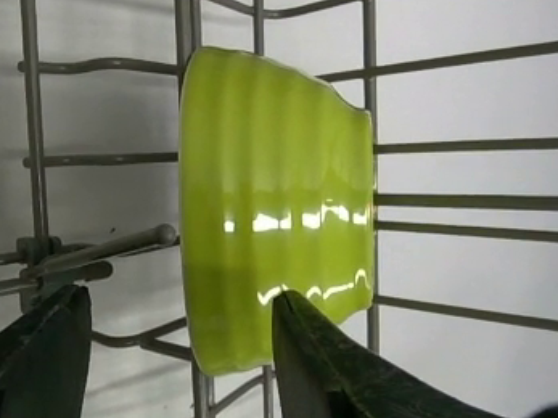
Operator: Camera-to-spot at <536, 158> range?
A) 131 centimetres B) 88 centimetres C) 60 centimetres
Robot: C
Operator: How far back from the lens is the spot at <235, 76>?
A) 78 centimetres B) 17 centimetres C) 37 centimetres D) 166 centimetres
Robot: B
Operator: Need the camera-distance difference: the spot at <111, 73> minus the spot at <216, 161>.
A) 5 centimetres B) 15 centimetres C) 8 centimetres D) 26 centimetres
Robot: C
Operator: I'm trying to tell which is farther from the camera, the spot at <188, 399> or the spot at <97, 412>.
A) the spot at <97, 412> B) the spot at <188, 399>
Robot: B
